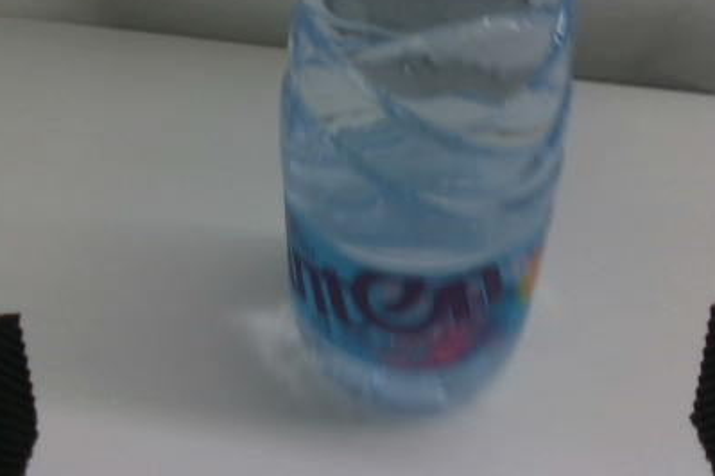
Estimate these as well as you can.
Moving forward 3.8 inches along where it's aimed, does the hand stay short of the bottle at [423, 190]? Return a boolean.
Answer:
false
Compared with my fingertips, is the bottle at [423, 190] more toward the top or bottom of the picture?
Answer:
top
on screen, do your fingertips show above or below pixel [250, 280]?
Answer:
below
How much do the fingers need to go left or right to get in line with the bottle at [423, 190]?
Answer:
right 0.5 inches
